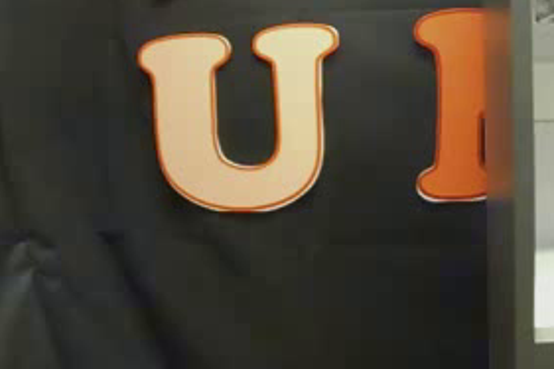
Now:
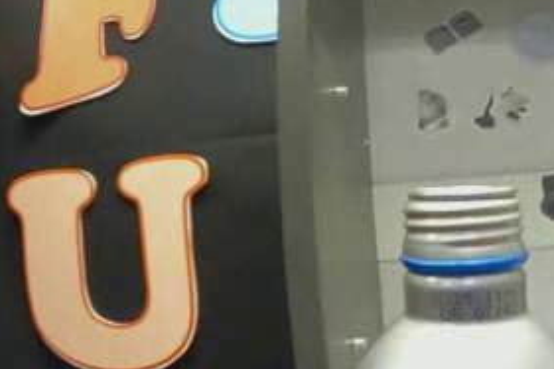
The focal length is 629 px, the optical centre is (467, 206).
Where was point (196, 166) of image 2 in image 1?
[327, 33]
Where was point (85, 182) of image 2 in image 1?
[220, 45]
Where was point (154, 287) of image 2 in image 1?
[284, 134]
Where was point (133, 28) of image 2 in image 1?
out of view
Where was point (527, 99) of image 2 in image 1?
out of view
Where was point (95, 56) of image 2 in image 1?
out of view
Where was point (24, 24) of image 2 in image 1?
out of view
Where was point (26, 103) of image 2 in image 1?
out of view
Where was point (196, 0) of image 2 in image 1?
out of view
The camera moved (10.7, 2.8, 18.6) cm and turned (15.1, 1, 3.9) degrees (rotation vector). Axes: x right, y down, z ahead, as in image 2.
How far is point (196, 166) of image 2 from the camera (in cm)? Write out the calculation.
In image 1: (327, 33)
Lens distortion: too large to triangulate
Depth ≈ 75.0 cm
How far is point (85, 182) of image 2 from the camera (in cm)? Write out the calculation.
In image 1: (220, 45)
Lens distortion: too large to triangulate
Depth ≈ 74.7 cm
